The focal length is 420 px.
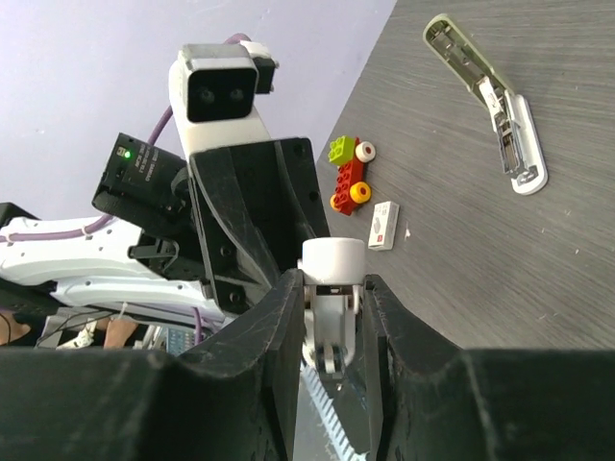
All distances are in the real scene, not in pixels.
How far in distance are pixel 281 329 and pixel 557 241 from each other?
29.6 centimetres

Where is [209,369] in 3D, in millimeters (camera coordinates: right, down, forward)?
(-16, 22, 68)

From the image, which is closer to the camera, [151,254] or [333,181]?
[151,254]

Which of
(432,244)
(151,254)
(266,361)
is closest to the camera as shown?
(266,361)

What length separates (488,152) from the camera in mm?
397

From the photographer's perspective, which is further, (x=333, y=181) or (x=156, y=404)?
(x=333, y=181)

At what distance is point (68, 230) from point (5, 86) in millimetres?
349

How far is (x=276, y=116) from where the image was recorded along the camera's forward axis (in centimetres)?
77.4

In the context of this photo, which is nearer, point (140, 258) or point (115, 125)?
point (140, 258)

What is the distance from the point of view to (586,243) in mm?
288

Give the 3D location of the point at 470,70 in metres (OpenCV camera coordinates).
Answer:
(0.148, -0.145, 0.365)

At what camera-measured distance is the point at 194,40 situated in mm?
685

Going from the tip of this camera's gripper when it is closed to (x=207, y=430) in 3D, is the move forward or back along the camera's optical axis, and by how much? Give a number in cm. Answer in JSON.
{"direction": "back", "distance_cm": 9.8}

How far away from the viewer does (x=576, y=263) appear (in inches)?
11.41

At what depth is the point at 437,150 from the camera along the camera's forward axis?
46.6 centimetres

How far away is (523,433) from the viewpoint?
0.096 feet

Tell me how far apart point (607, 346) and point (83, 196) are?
2.467 ft

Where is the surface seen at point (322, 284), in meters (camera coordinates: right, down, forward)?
(0.005, 0.018, 0.142)

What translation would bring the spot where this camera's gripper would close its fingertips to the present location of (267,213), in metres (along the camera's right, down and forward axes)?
(-0.034, -0.028, 0.111)

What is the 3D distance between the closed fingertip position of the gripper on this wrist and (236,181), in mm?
120

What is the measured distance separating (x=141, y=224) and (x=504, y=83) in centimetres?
33.2

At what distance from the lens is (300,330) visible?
0.126 meters

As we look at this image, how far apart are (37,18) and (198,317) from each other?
20.93 inches

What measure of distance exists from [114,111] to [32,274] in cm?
33.6

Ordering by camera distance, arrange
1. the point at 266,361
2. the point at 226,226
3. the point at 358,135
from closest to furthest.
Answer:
the point at 266,361 → the point at 226,226 → the point at 358,135

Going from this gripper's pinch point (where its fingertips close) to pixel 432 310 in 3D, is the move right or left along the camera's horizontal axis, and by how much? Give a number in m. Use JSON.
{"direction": "right", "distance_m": 0.114}

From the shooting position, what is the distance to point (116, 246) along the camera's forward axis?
41.5 centimetres
